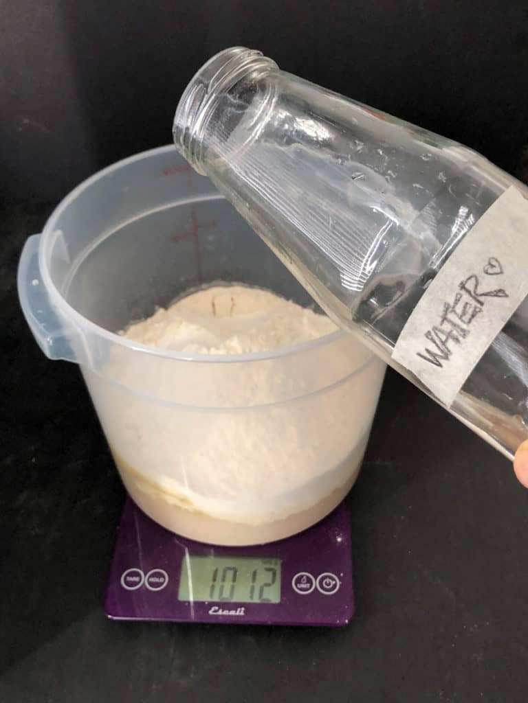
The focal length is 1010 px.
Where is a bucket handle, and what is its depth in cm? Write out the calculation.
Location: (40, 304)
Edge pixels: (27, 239), (56, 358)
Span in pixels = √((56 - 27)² + (358 - 239)²) = 122 px
Physical span ≈ 6.7 cm
Distance from the camera = focal length · physical span / span in pixels = 1010 · 6.7 / 122 = 55.5 cm
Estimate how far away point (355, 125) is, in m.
0.51
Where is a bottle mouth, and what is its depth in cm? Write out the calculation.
Location: (209, 94)
Edge pixels: (177, 147), (247, 49)
Span in pixels = √((247 - 177)² + (147 - 49)²) = 120 px
Physical span ≈ 6.3 cm
Distance from the camera = focal length · physical span / span in pixels = 1010 · 6.3 / 120 = 53.0 cm
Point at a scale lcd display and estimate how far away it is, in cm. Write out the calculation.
Location: (230, 579)
Edge pixels: (179, 579), (280, 580)
Span in pixels = √((280 - 179)² + (580 - 579)²) = 101 px
Physical span ≈ 6.1 cm
Distance from the camera = focal length · physical span / span in pixels = 1010 · 6.1 / 101 = 61.0 cm
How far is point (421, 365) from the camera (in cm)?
46.1
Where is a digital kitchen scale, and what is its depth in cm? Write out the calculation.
Location: (233, 576)
Edge pixels: (111, 574), (351, 578)
Span in pixels = √((351 - 111)² + (578 - 574)²) = 240 px
Physical span ≈ 14.8 cm
Distance from the camera = focal length · physical span / span in pixels = 1010 · 14.8 / 240 = 62.3 cm
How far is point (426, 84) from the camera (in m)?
0.70
